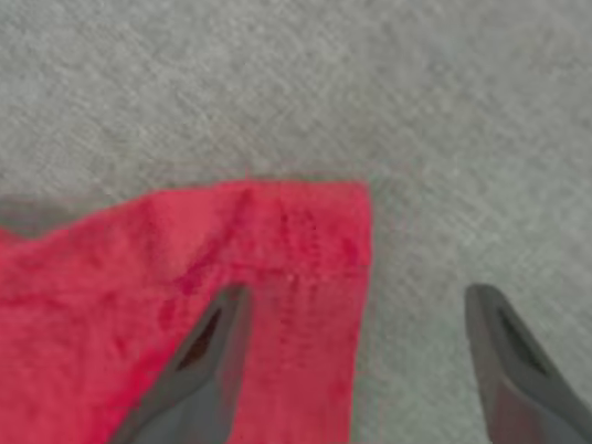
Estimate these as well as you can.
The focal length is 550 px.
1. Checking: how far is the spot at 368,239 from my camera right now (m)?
0.114
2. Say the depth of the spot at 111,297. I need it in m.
0.113
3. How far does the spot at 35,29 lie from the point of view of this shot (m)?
0.108
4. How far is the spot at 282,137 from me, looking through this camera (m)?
0.112
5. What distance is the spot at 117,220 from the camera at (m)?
0.111
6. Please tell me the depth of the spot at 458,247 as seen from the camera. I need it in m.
0.118
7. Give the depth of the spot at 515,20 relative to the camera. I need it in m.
0.111
